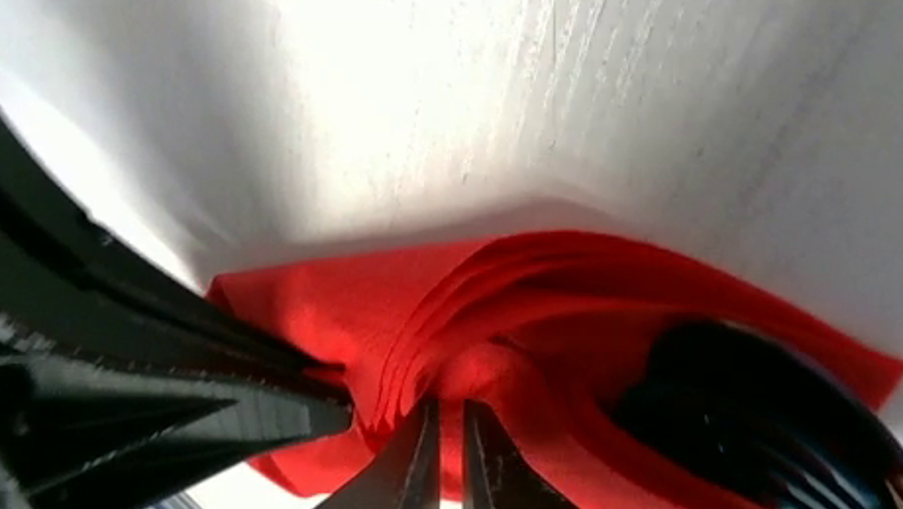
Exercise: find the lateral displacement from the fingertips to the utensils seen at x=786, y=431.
Right: 5.1 centimeters

